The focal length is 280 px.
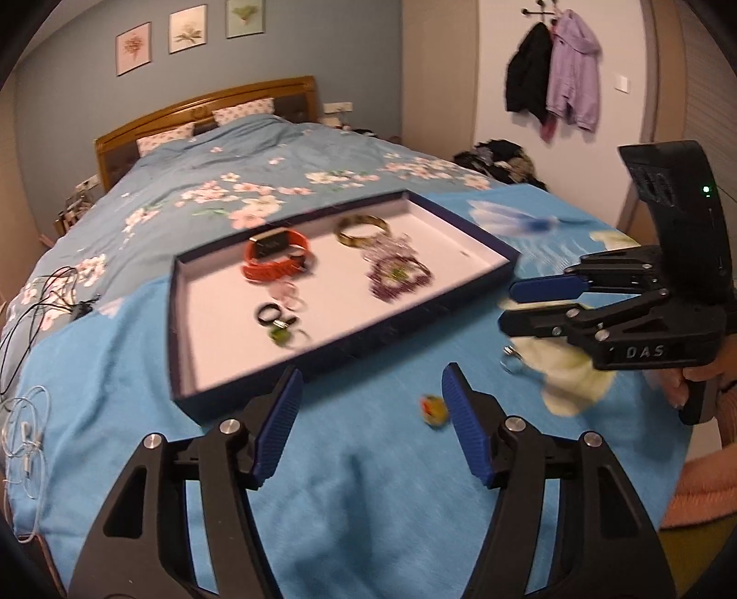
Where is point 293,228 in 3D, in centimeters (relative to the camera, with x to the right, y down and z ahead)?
(-8.8, -7.7, 30.3)

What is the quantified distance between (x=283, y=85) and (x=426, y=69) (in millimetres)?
1167

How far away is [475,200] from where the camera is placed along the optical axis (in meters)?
0.412

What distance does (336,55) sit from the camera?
1678mm

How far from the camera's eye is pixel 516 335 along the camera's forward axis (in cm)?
16.1

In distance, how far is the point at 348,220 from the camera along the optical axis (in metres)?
0.334

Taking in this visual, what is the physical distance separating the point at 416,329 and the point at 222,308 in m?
0.168

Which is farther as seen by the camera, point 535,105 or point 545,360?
point 535,105

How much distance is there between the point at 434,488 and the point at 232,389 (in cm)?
12.5

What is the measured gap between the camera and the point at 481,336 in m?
0.206

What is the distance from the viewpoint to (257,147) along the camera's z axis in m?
1.303

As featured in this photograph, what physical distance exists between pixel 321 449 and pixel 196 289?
0.676 ft

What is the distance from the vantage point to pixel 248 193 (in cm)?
60.0

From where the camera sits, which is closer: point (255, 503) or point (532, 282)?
point (255, 503)

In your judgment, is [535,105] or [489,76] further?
[489,76]

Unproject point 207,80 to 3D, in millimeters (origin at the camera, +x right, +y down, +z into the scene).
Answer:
(-1203, -1587, 1354)

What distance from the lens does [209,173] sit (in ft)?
2.661

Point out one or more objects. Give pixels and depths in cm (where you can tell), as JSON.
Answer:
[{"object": "dark-rimmed white tray", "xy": [349, 349], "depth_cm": 17.8}, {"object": "black ring", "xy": [267, 314]}, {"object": "white earphone cord", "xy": [23, 428]}, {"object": "orange watch band", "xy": [272, 267]}, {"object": "brown bangle", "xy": [363, 227]}, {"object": "green ring", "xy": [283, 335]}]
